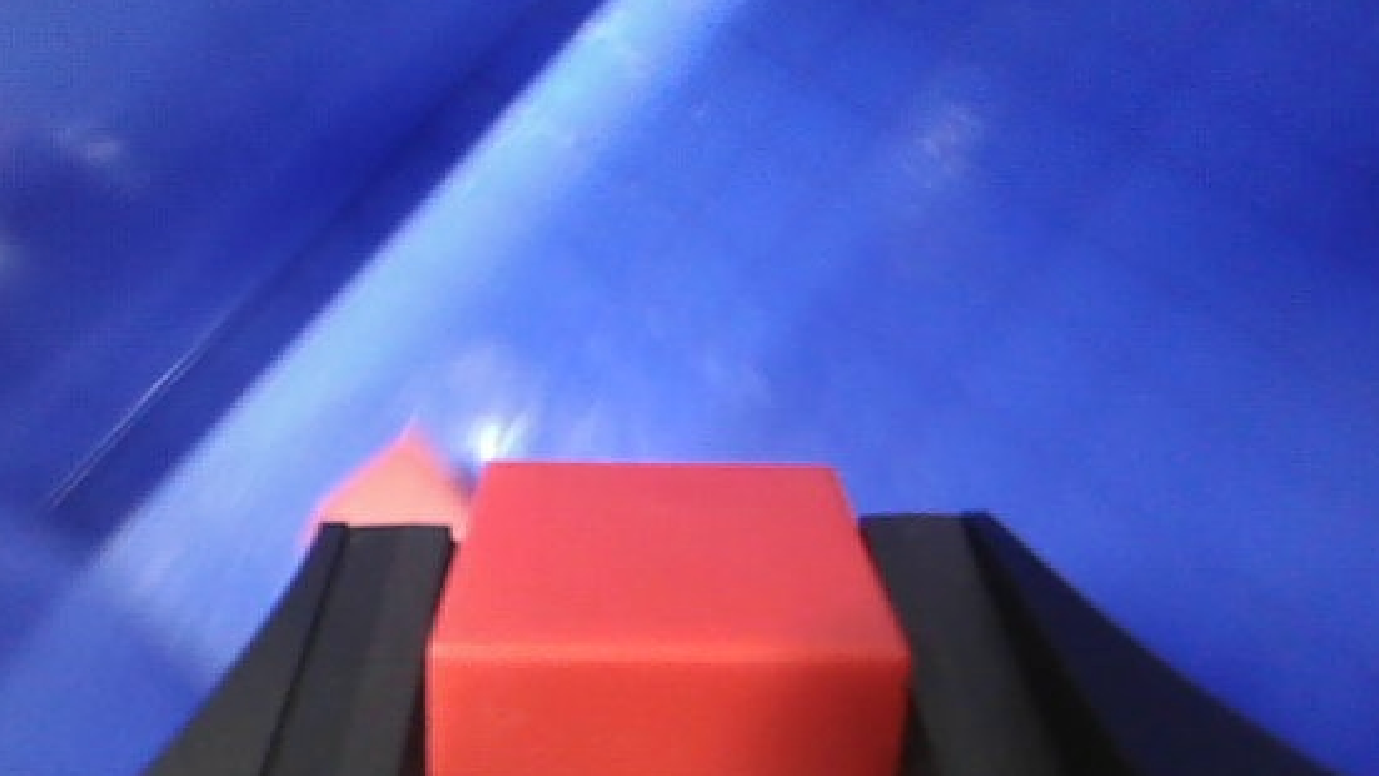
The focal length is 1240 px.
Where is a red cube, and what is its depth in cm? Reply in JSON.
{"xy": [669, 664], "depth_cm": 8.5}
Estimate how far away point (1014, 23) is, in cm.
39.6
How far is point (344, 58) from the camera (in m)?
0.351
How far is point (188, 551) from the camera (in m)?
0.344
